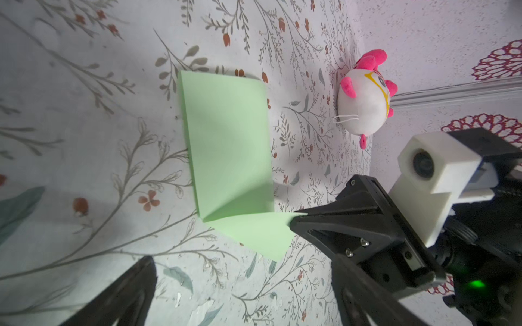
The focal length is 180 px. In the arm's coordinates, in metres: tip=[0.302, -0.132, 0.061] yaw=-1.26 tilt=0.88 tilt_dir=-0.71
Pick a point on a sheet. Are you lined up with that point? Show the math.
Sheet: at (231, 141)
Spot straight below the gripper: (185, 232)
Offset right in the image ≈ 0.047 m
Offset up in the image ≈ 0.064 m
Image right, in the arm's axes = (cos(yaw), sin(yaw)) = (cos(-1.26), sin(-1.26)) = (0.306, -0.952)
Image up, in the arm's axes = (-sin(yaw), cos(yaw)) = (0.952, 0.306)
Move = offset right · image right + offset up · image up = 0.047 · (0.306, -0.952) + 0.064 · (0.952, 0.306) = (0.075, -0.025) m
New position = tip + move = (0.302, -0.132) + (0.075, -0.025) = (0.377, -0.157) m
Distance to move = √(0.075² + (-0.025)²) = 0.079 m
Lined up (within 0.02 m)? 0.079 ≥ 0.02, so no
